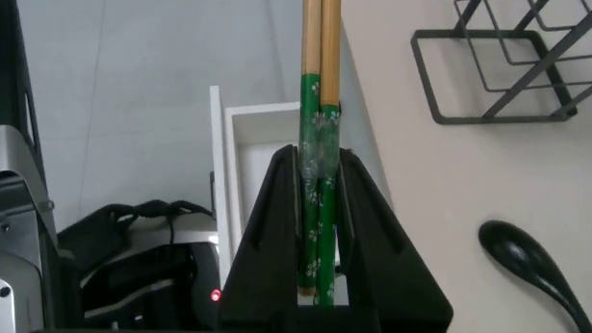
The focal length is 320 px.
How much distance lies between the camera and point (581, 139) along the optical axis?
0.34 metres

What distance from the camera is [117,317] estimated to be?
2.308 feet

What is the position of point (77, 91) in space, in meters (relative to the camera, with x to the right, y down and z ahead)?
(-0.893, -0.305, 1.245)

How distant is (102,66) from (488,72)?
1.43m

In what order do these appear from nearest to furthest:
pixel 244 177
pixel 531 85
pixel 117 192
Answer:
pixel 531 85 < pixel 244 177 < pixel 117 192

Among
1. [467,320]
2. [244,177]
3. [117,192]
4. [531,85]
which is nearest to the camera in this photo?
[467,320]

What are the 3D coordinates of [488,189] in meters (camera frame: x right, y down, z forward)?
(0.183, 0.022, 0.297)

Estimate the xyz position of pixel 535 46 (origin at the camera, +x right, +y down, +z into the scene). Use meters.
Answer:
(0.294, -0.147, 0.383)

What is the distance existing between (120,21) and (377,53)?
144.7 centimetres

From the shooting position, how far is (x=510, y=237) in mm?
262

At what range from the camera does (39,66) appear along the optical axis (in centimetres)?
128.3

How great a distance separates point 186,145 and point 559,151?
108.2 cm

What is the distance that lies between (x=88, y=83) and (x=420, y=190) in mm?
1422

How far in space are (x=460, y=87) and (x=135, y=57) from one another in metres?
1.34

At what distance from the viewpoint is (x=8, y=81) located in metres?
0.31

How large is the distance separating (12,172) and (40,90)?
128.9 centimetres

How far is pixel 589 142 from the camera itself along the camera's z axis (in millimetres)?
339

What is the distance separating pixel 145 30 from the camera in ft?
4.44

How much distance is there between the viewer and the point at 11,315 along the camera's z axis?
0.24 meters

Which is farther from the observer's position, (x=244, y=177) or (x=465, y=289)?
(x=244, y=177)

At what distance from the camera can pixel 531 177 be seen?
1.014 feet

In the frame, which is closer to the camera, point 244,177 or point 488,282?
point 488,282
